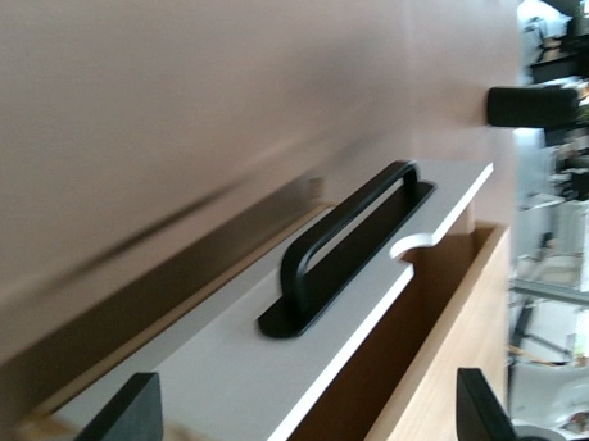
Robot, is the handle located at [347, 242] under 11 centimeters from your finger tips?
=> no
